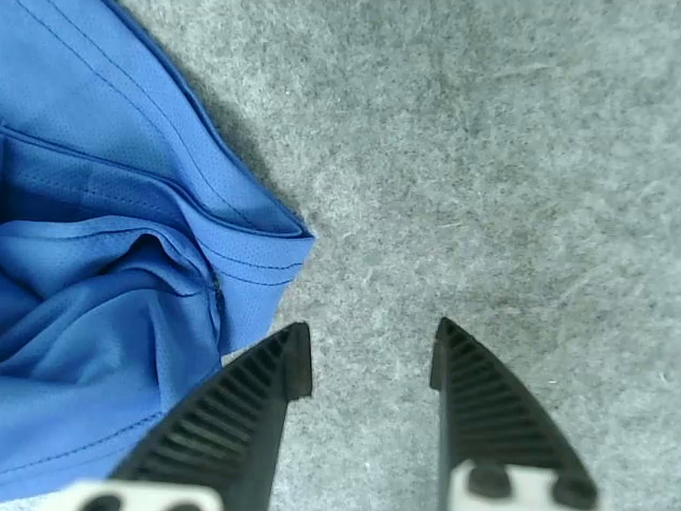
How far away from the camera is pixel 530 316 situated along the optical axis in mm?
200

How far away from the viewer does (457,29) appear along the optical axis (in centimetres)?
15.7

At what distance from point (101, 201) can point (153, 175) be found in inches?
0.78

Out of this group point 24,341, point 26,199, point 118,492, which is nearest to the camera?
point 118,492

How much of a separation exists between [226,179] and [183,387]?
0.069 meters

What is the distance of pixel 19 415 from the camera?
0.125m

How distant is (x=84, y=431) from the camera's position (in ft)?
0.469

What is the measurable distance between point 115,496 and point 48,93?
13.3cm

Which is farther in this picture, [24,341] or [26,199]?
[26,199]

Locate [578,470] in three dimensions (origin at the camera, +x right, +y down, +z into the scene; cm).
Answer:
(3.7, 3.4, 7.6)

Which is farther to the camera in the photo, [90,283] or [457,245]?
[457,245]

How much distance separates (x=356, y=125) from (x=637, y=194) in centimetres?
10.6

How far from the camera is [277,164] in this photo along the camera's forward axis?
17.2 centimetres

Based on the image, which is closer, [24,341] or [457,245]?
[24,341]

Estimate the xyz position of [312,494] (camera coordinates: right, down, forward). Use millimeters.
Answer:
(-14, 116, 237)

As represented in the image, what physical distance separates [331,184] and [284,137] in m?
0.023

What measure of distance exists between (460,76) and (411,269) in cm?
7.1

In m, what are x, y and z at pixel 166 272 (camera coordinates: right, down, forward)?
(-0.058, 0.006, 0.160)

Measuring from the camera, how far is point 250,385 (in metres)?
0.104

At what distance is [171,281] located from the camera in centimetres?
16.1

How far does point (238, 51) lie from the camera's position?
157 millimetres

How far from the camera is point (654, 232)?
0.608ft

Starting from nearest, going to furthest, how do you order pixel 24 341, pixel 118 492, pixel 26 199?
1. pixel 118 492
2. pixel 24 341
3. pixel 26 199
